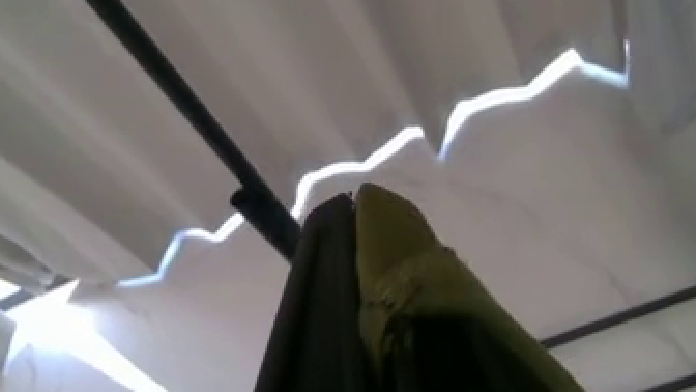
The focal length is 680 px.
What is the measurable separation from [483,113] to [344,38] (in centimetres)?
40.1

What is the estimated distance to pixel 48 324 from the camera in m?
1.801

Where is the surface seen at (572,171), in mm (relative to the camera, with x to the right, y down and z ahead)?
(461, -49, 1433)

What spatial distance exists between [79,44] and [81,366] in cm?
85.0

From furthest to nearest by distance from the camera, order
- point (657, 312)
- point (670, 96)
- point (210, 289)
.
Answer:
1. point (210, 289)
2. point (657, 312)
3. point (670, 96)

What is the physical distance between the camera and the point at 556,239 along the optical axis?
1.364 m

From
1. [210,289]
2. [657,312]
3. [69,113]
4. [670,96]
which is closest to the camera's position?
[670,96]

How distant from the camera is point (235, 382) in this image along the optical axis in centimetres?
146.4

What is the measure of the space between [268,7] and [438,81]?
434 millimetres

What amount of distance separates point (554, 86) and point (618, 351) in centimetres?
63.8

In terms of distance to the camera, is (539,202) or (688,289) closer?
(688,289)

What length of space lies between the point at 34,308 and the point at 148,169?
664 mm

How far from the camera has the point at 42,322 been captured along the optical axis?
181.8 cm

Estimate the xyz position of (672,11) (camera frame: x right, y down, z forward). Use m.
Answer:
(0.367, -0.209, 0.804)

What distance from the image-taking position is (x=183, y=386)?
1.514 metres

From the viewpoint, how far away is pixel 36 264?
5.609ft

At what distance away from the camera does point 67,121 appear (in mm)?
1391

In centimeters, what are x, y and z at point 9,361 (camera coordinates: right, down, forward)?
(-94.1, 46.1, 178.4)

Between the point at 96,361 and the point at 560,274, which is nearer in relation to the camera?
the point at 560,274

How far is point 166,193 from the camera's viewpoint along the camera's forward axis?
1.607 meters

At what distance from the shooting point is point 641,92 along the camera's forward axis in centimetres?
100.1

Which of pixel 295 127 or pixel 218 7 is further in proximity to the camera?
pixel 295 127

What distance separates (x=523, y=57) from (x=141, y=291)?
1096 millimetres
